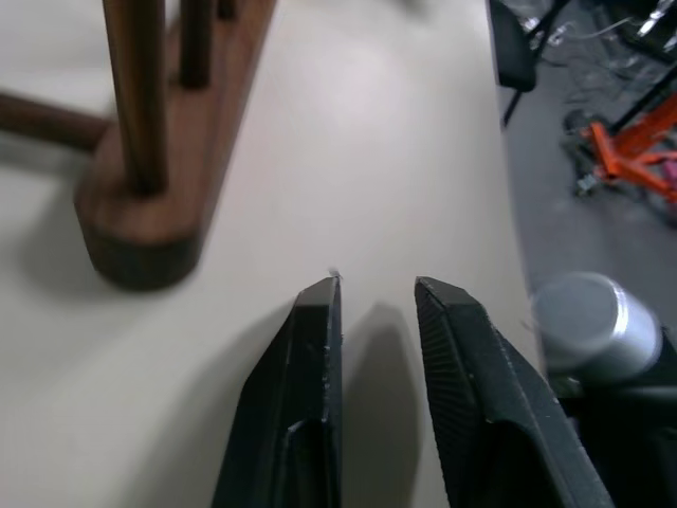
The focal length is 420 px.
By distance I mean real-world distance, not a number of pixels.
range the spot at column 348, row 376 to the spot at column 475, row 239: 67 mm.
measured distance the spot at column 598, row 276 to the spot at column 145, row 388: 325 mm.
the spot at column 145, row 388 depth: 80 mm.
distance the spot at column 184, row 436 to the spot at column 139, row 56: 65 mm.
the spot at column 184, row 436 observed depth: 77 mm.
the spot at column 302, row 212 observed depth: 117 mm.
